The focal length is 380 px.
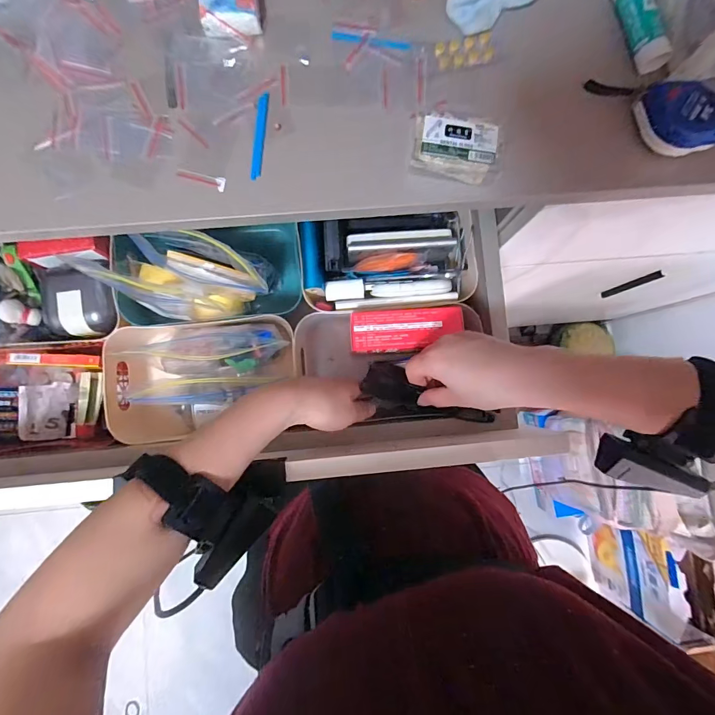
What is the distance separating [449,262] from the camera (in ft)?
1.642

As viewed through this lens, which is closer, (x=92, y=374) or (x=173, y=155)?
(x=173, y=155)

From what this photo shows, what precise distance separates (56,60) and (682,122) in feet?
1.751

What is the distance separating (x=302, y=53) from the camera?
0.338 m

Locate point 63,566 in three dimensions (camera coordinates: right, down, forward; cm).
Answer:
(-16.7, 11.8, 21.4)

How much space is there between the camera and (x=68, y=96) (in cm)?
32.5

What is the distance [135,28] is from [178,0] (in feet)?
0.152

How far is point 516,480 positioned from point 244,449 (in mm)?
1248

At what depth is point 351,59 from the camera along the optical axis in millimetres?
336

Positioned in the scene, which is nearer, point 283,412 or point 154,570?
point 154,570

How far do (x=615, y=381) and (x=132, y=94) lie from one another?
46.4 cm

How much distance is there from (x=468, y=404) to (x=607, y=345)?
1078 millimetres

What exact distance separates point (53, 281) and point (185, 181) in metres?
0.205

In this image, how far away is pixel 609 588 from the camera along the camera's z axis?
121.1cm

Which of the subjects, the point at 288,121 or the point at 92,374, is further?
the point at 92,374

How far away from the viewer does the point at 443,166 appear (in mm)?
319

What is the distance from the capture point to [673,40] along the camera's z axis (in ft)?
1.078

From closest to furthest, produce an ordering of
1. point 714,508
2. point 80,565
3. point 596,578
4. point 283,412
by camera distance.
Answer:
1. point 80,565
2. point 283,412
3. point 714,508
4. point 596,578

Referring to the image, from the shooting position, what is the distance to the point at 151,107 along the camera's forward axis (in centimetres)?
33.0

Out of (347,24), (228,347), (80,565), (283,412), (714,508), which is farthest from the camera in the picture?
(714,508)

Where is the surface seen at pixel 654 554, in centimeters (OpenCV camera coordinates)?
(81.4, 54.0, 103.4)

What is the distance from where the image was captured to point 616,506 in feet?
2.895

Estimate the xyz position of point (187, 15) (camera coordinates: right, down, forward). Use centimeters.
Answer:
(-15.3, -30.7, 33.9)
